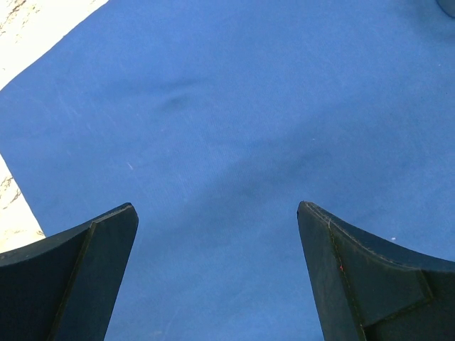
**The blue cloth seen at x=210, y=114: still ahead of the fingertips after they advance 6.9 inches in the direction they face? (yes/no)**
No.

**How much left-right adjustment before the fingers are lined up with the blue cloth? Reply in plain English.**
From here, 0.4 inches left.

